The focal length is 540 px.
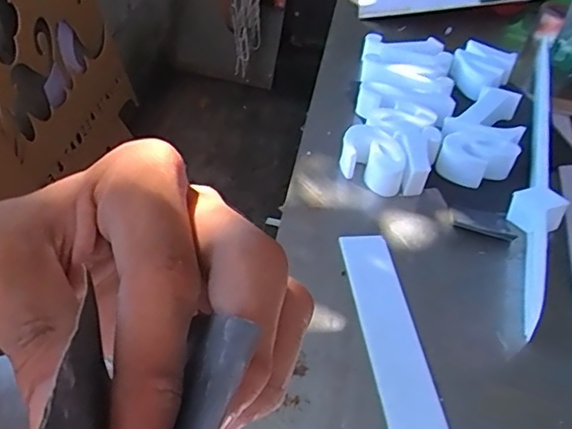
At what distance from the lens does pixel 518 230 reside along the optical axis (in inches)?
24.15

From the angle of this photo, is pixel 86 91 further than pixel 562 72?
Yes

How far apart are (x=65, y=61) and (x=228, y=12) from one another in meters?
0.81

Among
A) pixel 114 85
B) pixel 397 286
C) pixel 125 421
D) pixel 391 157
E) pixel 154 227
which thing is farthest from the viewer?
pixel 114 85

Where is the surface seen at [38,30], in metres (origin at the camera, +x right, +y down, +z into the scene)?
(-0.602, -0.450, 1.308)

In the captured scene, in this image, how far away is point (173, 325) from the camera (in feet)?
0.38

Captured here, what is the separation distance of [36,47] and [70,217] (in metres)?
1.33

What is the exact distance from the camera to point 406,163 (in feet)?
2.10

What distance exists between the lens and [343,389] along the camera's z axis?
1.538 feet

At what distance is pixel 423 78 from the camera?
78.6cm

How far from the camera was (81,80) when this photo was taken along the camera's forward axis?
1575mm

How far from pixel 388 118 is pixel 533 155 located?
0.18m

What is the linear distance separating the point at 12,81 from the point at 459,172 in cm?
99.9

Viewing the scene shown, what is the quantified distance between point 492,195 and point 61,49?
4.091 ft

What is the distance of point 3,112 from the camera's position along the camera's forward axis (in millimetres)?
1144

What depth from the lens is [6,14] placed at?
1.17m

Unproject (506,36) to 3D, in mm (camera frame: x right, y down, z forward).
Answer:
(427, -345, 1041)

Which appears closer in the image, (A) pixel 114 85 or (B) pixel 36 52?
(B) pixel 36 52

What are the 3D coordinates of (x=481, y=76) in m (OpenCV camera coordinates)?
(0.293, -0.206, 0.805)

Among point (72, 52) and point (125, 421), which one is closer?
point (125, 421)

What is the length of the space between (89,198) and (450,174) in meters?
0.59

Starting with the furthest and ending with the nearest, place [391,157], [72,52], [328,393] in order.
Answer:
[72,52]
[391,157]
[328,393]

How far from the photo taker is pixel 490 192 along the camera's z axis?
0.67 m
